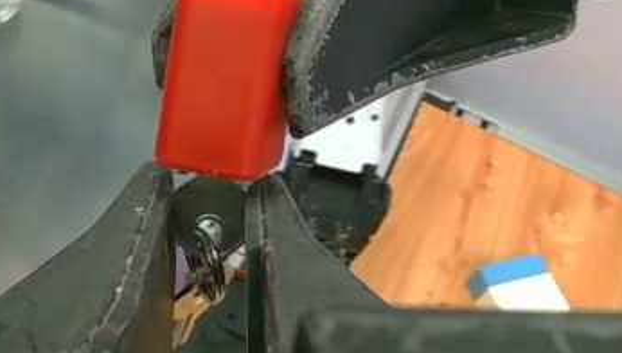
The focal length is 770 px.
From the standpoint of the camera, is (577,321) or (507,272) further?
(507,272)

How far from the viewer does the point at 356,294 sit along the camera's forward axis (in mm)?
88

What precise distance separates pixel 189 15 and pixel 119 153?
0.62 metres

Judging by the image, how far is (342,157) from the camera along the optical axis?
1.856 ft

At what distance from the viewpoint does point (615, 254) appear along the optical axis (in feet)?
2.59

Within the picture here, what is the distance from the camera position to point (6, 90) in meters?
0.72

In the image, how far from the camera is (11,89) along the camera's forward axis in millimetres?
727

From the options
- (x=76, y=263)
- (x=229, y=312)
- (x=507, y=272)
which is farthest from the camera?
(x=507, y=272)

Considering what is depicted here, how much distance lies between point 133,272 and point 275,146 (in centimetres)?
4.1

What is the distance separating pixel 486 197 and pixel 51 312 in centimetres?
73.9

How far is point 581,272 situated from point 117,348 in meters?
0.75

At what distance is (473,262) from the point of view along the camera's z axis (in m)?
0.75

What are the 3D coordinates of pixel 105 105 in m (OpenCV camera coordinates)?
(-0.203, -0.070, 0.743)

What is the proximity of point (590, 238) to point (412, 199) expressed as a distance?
0.18 metres

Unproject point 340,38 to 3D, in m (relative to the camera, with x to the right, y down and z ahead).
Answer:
(0.005, -0.024, 0.131)

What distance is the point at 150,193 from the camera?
124 millimetres

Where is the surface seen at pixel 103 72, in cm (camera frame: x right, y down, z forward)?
(-21.2, -10.5, 76.4)

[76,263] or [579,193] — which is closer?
[76,263]

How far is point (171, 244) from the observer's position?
121mm

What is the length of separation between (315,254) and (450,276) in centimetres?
64.7

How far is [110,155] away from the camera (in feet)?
2.34

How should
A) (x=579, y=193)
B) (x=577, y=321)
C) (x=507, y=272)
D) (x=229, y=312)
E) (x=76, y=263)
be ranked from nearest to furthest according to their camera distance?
(x=577, y=321) < (x=76, y=263) < (x=229, y=312) < (x=507, y=272) < (x=579, y=193)
